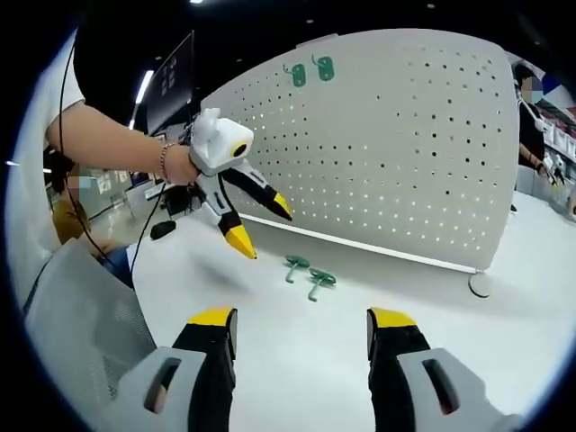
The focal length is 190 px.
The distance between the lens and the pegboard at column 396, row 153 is 9.2 in.
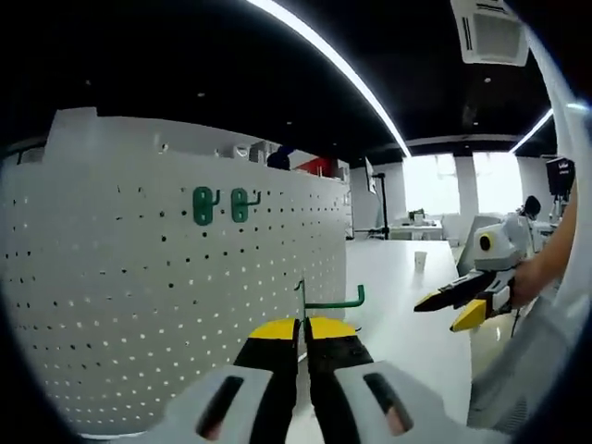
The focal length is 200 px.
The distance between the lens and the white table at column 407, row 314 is 18.3 in.
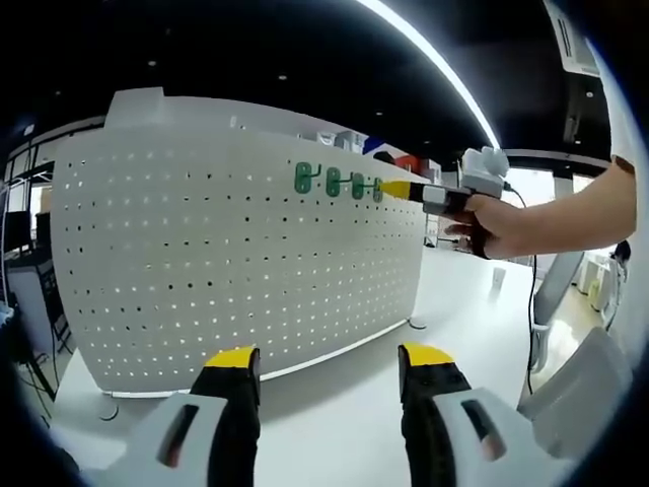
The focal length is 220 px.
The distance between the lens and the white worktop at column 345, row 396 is 10.8 in.
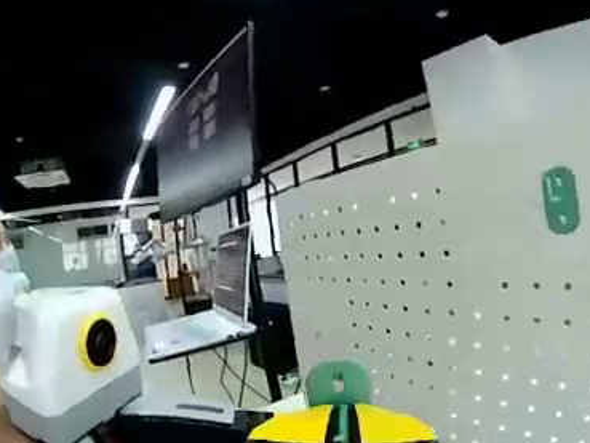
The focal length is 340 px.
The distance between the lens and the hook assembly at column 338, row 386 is 4.6 in.
